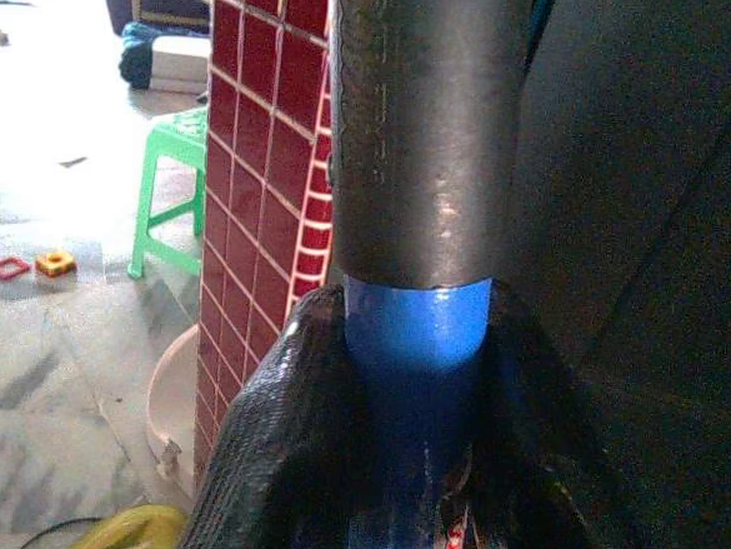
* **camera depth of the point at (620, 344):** 40.6 cm
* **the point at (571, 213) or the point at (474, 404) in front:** the point at (474, 404)
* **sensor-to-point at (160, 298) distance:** 123.8 cm
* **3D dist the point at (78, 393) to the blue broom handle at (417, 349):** 108.6 cm
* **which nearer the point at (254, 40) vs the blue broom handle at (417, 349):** the blue broom handle at (417, 349)
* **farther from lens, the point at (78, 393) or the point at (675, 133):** the point at (78, 393)
